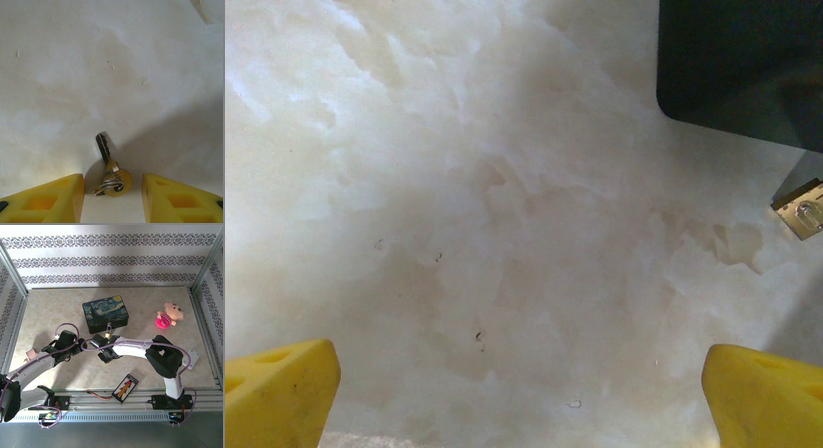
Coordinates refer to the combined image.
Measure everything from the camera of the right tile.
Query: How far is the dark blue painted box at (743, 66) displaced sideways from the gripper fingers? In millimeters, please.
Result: right: 89 millimeters
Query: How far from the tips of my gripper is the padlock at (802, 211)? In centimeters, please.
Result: 19.8 centimeters
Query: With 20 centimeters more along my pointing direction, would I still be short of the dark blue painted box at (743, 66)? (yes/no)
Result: no
